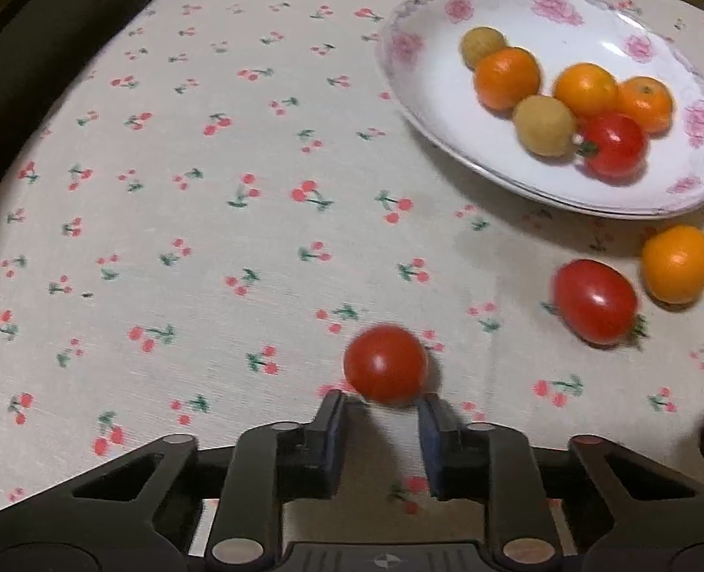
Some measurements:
Operator: Give me the depth of point (527, 96). Roughly is fine. Say it as you would aloud.
Robot: Twenty centimetres
Operator: Camera distance of point (619, 453)? Roughly is fine. Say it as you would aloud.
Robot: Eight centimetres
Operator: Determine whether point (514, 131) is located at a distance greater than 10 centimetres from the camera.
Robot: Yes
Operator: What is the depth value of point (413, 232)? Roughly is fine. Say it as you would aloud.
Robot: Twenty-one centimetres
Operator: What distance separates point (527, 96) from point (4, 378)? Roughly is fine. Say it as you would aloud.
Robot: Twenty-seven centimetres
Operator: Distance of point (297, 407) relative to point (514, 131)? Roughly is fine. Say it as you would aloud.
Robot: Sixteen centimetres
